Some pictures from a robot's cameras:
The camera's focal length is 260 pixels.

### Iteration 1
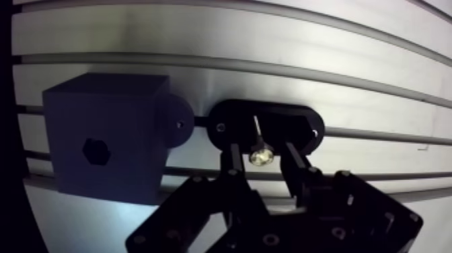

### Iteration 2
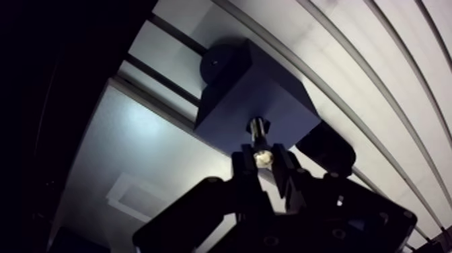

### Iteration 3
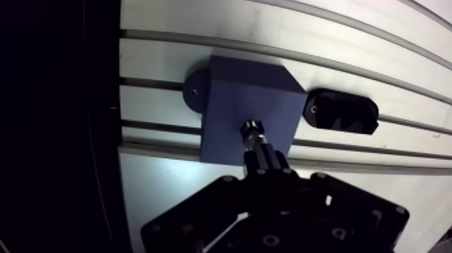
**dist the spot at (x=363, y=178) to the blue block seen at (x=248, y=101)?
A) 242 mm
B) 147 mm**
A

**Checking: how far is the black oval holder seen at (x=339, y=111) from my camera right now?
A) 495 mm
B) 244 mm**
B

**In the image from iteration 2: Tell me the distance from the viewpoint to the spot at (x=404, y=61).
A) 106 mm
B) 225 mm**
B

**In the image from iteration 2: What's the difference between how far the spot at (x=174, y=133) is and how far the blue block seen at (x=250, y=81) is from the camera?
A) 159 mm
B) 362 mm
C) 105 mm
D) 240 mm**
C

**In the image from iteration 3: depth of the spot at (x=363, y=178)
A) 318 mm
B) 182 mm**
A

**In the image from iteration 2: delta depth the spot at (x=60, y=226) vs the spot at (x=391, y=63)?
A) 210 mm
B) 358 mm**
A

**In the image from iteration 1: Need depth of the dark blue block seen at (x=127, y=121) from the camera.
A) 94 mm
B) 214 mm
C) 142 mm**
C

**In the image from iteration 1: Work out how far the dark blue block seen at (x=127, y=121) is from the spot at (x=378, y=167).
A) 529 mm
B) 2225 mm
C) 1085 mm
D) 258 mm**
D

